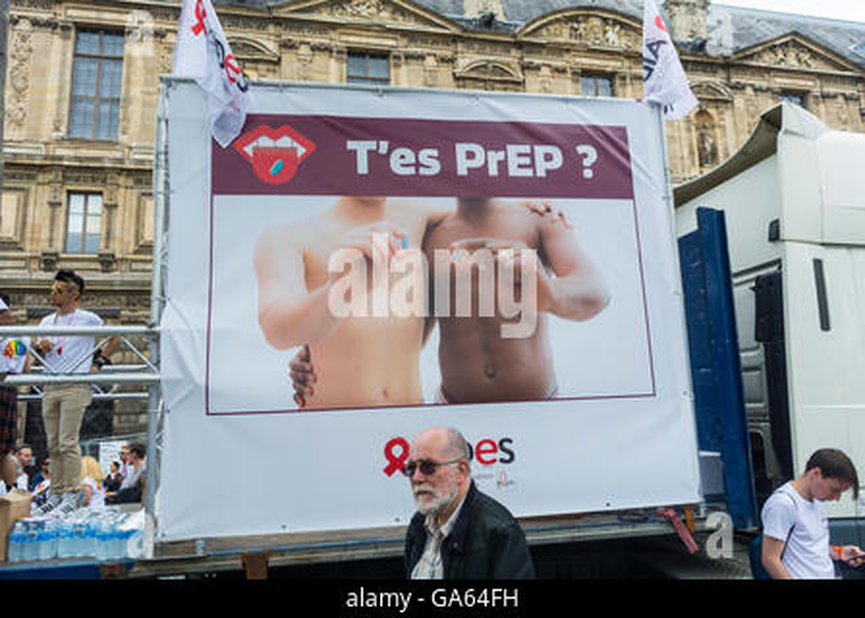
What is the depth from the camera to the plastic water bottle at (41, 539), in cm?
329.3
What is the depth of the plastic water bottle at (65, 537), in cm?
328.9
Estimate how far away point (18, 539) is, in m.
3.273
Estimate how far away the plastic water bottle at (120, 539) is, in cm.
332.6
